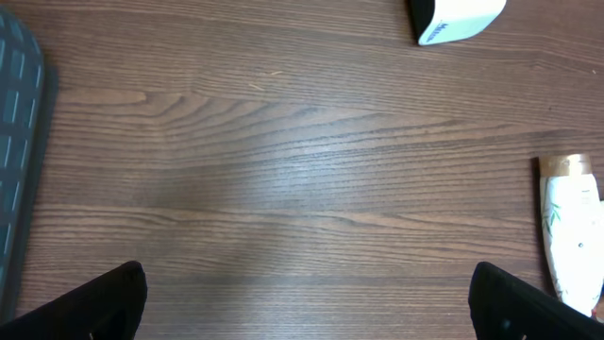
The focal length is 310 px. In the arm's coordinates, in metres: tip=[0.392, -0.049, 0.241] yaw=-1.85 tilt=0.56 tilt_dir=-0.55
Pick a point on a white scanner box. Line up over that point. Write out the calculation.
White scanner box: pixel (457, 17)
Where the gripper would land: (265, 219)
Gap right in the image ≈ 0.201 m
Gap up in the image ≈ 0.220 m
Image right, in the arm's axes = (cos(yaw), sin(yaw)) = (cos(-1.85), sin(-1.85)) = (-0.276, -0.961)
Image up, in the arm's axes = (-sin(yaw), cos(yaw)) = (0.961, -0.276)
Move = gap right × image right + gap up × image up = 0.201 × (-0.276, -0.961) + 0.220 × (0.961, -0.276) = (0.156, -0.254) m
Goal = tip + move = (0.392, -0.049) + (0.156, -0.254) = (0.548, -0.303) m
Length of the move = √(0.156² + (-0.254)²) = 0.298 m
Lined up before moving (within 0.02 m)? 0.298 ≥ 0.02, so no
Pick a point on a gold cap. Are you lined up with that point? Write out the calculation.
Gold cap: pixel (565, 165)
Where the gripper would land: (265, 219)
Gap right in the image ≈ 0.347 m
Gap up in the image ≈ 0.062 m
Image right, in the arm's axes = (cos(yaw), sin(yaw)) = (cos(-1.85), sin(-1.85)) = (-0.276, -0.961)
Image up, in the arm's axes = (-sin(yaw), cos(yaw)) = (0.961, -0.276)
Move = gap right × image right + gap up × image up = 0.347 × (-0.276, -0.961) + 0.062 × (0.961, -0.276) = (-0.036, -0.351) m
Goal = tip + move = (0.392, -0.049) + (-0.036, -0.351) = (0.356, -0.400) m
Length of the move = √((-0.036)² + (-0.351)²) = 0.353 m
Lined up (within 0.02 m)? 0.353 ≥ 0.02, so no
